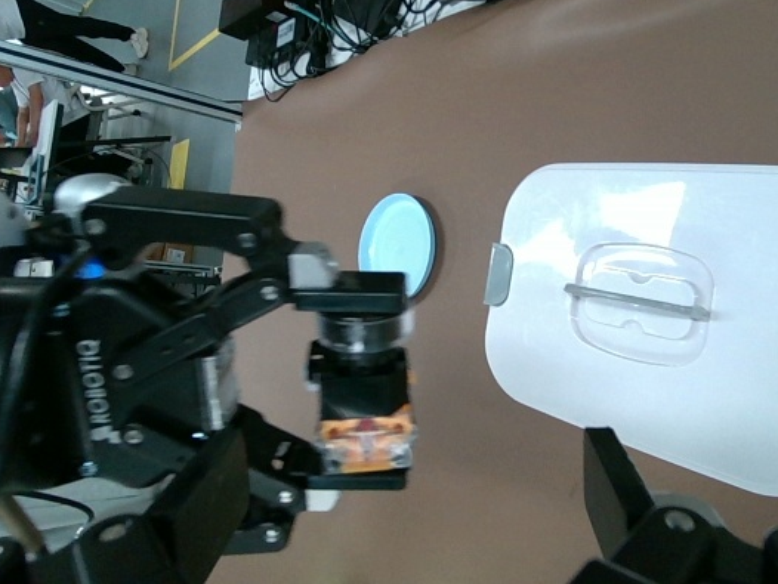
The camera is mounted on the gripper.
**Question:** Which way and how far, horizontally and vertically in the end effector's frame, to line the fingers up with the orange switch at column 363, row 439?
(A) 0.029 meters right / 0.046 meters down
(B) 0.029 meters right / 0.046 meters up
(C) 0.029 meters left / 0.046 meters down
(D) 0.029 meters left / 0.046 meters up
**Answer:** C

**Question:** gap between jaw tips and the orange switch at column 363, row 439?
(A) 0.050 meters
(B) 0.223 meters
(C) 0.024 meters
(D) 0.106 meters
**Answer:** D

